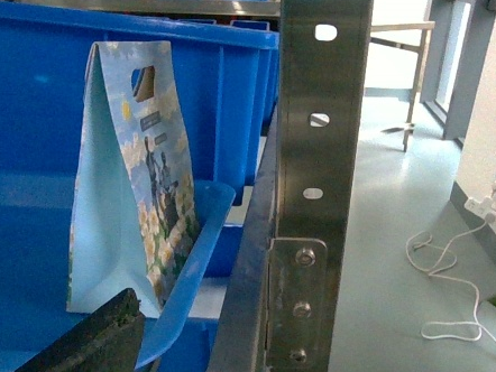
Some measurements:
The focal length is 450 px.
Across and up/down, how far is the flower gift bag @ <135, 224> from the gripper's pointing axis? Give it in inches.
To center the flower gift bag @ <135, 224> on the tool axis, the gripper moves 3.9 inches left and 2.8 inches down.
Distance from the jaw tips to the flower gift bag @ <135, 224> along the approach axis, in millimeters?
That'd be 140 millimeters.
